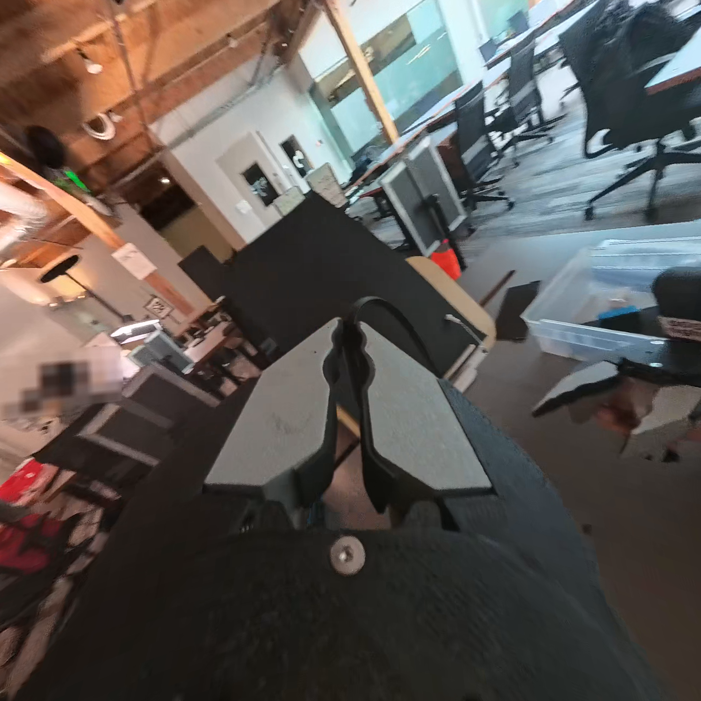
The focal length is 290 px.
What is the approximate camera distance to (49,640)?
1999 millimetres

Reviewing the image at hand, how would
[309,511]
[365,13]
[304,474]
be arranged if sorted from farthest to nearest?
[365,13]
[309,511]
[304,474]

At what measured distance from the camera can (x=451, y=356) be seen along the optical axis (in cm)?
54.5

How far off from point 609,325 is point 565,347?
0.234ft

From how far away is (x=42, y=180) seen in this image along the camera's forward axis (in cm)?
320.6

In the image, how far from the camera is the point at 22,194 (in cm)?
315.0

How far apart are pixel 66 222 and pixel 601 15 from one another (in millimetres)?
6843

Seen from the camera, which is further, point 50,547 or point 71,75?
point 71,75

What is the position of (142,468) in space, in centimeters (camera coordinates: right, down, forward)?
(-134.5, 76.5, 190.5)

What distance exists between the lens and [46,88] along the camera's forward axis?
325.9 centimetres

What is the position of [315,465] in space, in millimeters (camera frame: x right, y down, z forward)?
(-8, 27, 70)

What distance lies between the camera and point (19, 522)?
1.603 meters

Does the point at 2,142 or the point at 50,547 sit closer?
the point at 50,547

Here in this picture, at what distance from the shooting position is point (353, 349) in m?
0.132

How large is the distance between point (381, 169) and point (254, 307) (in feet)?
15.020

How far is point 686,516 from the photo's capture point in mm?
328

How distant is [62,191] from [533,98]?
5415 mm

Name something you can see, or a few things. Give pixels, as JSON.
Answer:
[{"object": "thin black cable", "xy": [401, 315]}]
